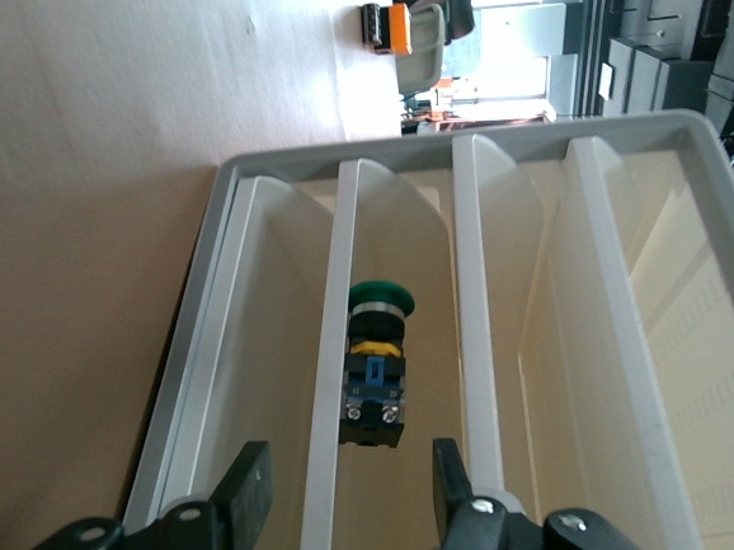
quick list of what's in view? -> divided bin, push button switch, gripper fingers, table, blurry background items
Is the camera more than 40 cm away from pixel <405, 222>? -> no
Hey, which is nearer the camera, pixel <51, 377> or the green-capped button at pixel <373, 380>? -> pixel <51, 377>
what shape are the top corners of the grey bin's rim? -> rounded
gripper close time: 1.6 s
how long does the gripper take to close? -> 1.6 s
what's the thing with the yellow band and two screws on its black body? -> It's a push button switch with a green cap.
